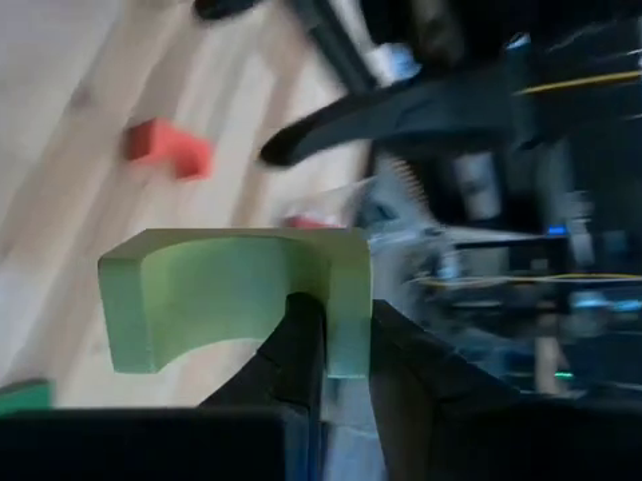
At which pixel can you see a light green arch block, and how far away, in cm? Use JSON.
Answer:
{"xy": [226, 297], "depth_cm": 12.4}

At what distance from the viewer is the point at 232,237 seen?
11.9cm

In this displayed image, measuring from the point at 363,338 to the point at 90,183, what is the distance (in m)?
0.283

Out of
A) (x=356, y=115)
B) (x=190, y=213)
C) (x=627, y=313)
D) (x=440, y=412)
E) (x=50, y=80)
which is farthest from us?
(x=627, y=313)

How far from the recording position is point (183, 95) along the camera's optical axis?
39.1 centimetres

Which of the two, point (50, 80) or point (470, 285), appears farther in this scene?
point (470, 285)

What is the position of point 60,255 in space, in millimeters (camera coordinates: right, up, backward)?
(-177, -10, -289)

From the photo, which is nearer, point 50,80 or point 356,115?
point 356,115

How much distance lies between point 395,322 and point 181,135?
0.992ft

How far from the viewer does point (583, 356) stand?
10.022 ft

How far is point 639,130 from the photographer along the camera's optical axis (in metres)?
2.945

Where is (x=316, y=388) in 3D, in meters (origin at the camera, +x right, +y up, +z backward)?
(-0.001, -0.025, -0.073)

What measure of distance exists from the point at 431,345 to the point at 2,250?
282 mm

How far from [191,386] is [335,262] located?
1.070ft

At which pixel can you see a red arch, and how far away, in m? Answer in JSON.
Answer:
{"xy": [165, 144], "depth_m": 0.334}

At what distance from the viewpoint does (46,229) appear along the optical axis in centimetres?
28.2

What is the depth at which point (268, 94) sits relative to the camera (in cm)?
49.6

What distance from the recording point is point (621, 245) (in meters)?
2.722

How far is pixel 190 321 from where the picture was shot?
0.126 metres
